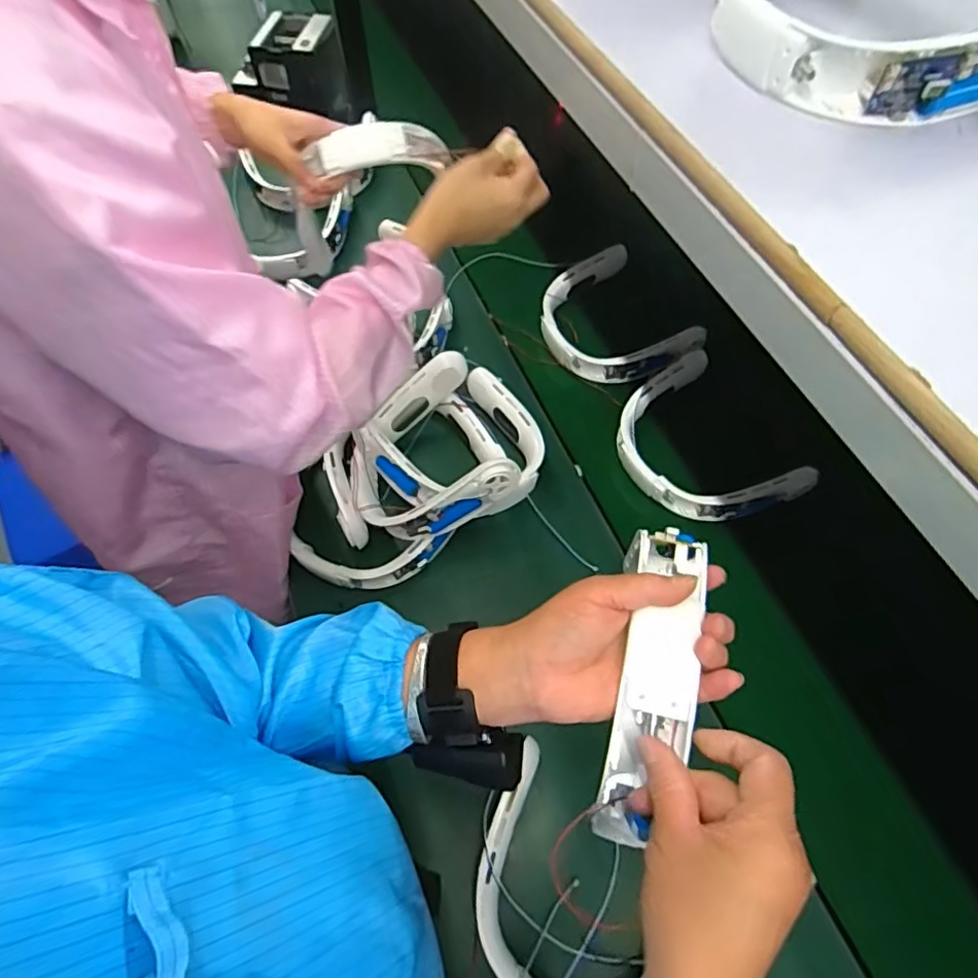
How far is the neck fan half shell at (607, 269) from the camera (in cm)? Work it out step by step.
Edge pixels: (561, 272), (657, 371)
Real span ~ 21.2 cm
Apparent span = sqrt((657 - 561)**2 + (371 - 272)**2) = 138 px
Focal length ~ 600 px
Depth = focal length * real span / apparent span = 600 * 21.2 / 138 = 92.2 cm
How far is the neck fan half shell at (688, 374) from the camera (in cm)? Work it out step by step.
Edge pixels: (667, 365), (794, 499)
Real span ~ 25.0 cm
Apparent span = sqrt((794 - 667)**2 + (499 - 365)**2) = 185 px
Depth = focal length * real span / apparent span = 600 * 25.0 / 185 = 81.1 cm
